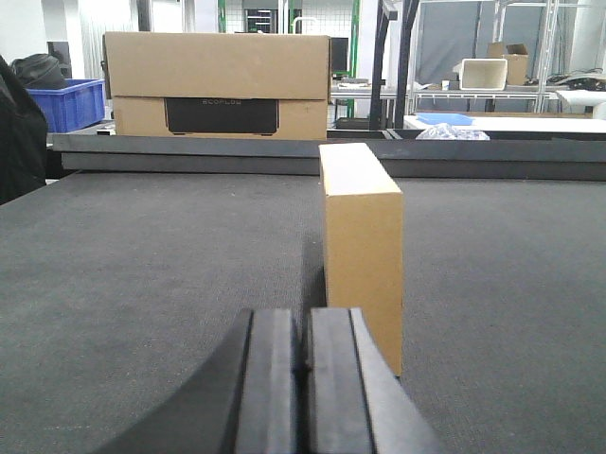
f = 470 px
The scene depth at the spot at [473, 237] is 663 mm.
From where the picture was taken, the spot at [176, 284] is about 516 mm away.
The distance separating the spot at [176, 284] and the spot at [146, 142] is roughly 566 mm.
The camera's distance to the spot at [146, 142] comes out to 1003 mm.
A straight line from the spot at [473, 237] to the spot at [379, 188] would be 383 mm long.
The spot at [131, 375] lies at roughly 367 mm from the camera.
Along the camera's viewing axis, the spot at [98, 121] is 1933 mm out.
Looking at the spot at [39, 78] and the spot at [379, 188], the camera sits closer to the spot at [379, 188].
